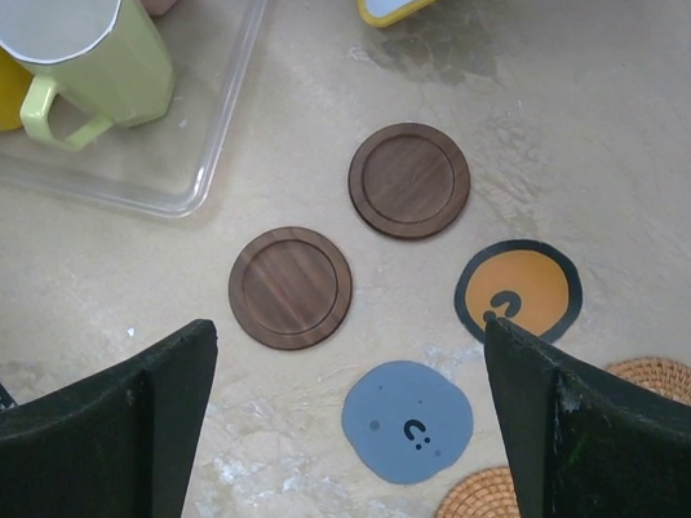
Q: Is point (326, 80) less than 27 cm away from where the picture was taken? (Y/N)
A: N.
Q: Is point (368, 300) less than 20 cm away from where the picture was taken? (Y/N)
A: N.
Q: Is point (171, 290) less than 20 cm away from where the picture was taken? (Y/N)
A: N.
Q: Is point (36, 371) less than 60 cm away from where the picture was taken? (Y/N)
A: Y.
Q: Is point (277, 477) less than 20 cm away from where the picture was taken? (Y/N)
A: N.
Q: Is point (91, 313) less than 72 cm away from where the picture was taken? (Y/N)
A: Y.
